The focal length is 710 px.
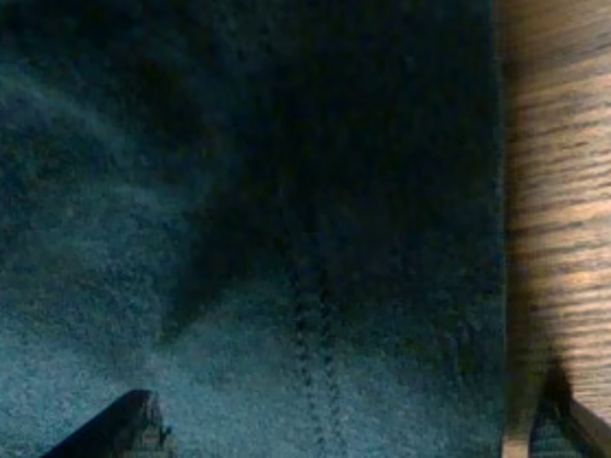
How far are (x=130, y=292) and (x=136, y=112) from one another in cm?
2.8

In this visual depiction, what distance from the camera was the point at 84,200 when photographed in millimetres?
86

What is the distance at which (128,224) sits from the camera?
87mm

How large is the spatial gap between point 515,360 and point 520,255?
18 mm

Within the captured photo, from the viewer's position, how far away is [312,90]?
2.76 inches

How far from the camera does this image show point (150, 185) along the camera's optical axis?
0.268 feet

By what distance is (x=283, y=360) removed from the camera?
9.2 centimetres

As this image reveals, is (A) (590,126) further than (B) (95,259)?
No

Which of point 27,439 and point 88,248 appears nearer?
point 88,248

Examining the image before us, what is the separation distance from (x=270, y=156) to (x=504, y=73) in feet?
0.084

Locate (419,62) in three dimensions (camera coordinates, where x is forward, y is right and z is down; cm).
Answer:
(6.6, 1.1, -1.6)

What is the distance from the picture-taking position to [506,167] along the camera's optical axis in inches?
2.95

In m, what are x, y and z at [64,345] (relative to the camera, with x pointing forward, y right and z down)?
(0.103, -0.034, 0.016)

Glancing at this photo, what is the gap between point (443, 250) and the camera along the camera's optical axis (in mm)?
78

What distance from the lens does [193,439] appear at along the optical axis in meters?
0.108

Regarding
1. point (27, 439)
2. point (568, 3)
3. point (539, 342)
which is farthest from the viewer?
point (27, 439)

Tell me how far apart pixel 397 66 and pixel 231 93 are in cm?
1.7

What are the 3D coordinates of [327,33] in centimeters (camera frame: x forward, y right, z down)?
(6.6, 0.2, -1.9)

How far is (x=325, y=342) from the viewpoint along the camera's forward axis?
8.8 centimetres

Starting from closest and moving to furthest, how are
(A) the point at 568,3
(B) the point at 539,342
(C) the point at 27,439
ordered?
(A) the point at 568,3 < (B) the point at 539,342 < (C) the point at 27,439
